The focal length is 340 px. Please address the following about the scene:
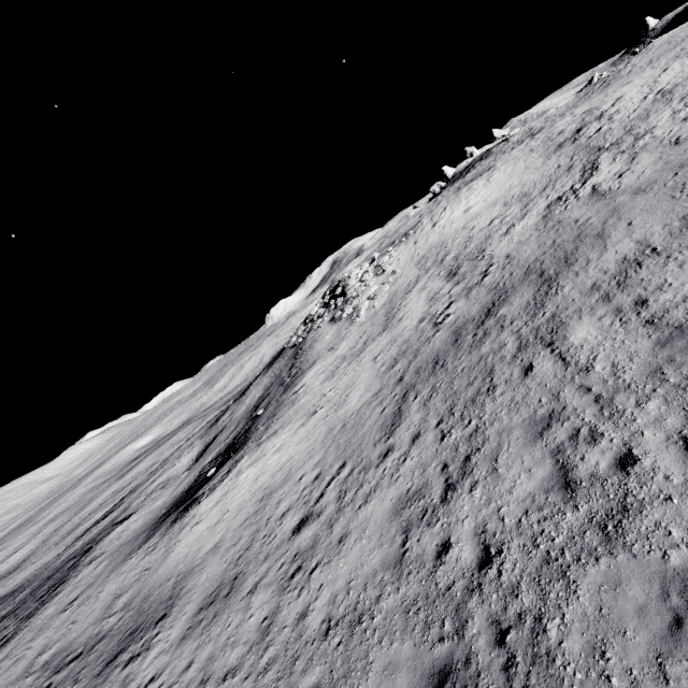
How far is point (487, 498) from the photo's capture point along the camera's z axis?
8016mm

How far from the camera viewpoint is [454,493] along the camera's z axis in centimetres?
874

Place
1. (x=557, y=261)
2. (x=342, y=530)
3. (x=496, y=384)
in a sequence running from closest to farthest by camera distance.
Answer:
(x=342, y=530), (x=496, y=384), (x=557, y=261)

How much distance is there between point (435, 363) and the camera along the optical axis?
14453 millimetres

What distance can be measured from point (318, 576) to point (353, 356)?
1369 centimetres

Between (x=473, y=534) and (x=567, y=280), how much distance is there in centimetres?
1004

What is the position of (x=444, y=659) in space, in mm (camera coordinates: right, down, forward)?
(1744, 5474, 5969)

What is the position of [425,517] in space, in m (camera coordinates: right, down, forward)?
(2.06, 4.42, 8.75)

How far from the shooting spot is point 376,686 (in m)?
6.28

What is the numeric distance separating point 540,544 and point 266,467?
13.4 m

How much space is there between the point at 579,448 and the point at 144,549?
2076 cm

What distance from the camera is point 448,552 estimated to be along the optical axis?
24.9ft

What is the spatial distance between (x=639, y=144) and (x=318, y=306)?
2878 cm

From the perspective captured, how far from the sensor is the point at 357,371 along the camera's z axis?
64.2 feet

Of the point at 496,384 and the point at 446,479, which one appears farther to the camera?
the point at 496,384

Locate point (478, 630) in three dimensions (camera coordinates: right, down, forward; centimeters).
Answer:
(235, 500, 600)

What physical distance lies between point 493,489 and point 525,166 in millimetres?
27927

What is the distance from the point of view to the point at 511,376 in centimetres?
1083

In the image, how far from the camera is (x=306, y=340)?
3294cm

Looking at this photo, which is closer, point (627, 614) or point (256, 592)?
point (627, 614)

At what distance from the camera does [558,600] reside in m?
5.64

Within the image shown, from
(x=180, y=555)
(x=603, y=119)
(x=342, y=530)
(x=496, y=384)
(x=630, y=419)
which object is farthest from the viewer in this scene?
(x=603, y=119)

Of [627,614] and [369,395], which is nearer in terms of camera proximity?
[627,614]
